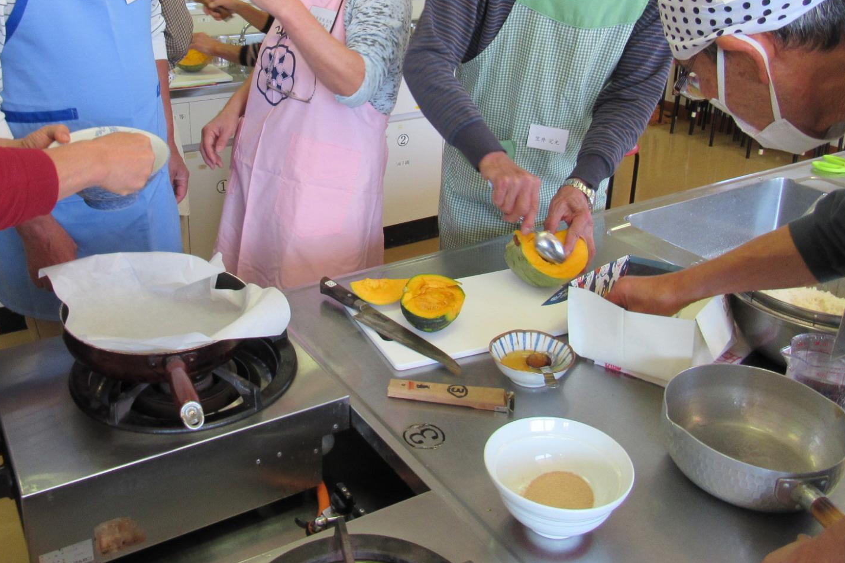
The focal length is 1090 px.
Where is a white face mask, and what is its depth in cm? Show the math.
Position in the image: (777, 124)
Edge pixels: (717, 70), (812, 147)
Size in the image = sqrt((812 - 717)^2 + (147 - 70)^2) = 122 px
Physical size ≈ 13.2 cm
Distance from the camera = focal length * physical size / size in the image = 1090 * 13.2 / 122 = 117.9 cm
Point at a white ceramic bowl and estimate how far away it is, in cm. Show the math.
Position in the image: (557, 454)
Edge pixels: (484, 452), (631, 489)
Size in the image = sqrt((631 - 484)^2 + (489 - 452)^2) = 152 px
Physical size ≈ 16.0 cm
Distance from the camera = focal length * physical size / size in the image = 1090 * 16.0 / 152 = 114.7 cm
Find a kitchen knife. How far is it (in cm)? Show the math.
Position in the image: (386, 325)
Edge pixels: (320, 282), (462, 372)
Size in the image = sqrt((462 - 320)^2 + (372 - 282)^2) = 168 px
Physical size ≈ 21.9 cm
Distance from the camera = focal length * physical size / size in the image = 1090 * 21.9 / 168 = 142.1 cm
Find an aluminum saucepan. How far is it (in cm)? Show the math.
Position in the image: (756, 437)
Edge pixels: (664, 397), (839, 475)
Size in the image = sqrt((839 - 664)^2 + (475 - 397)^2) = 192 px
Physical size ≈ 21.1 cm
Distance from the camera = focal length * physical size / size in the image = 1090 * 21.1 / 192 = 119.8 cm
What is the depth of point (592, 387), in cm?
133.0
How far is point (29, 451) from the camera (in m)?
1.132
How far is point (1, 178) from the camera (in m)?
1.173
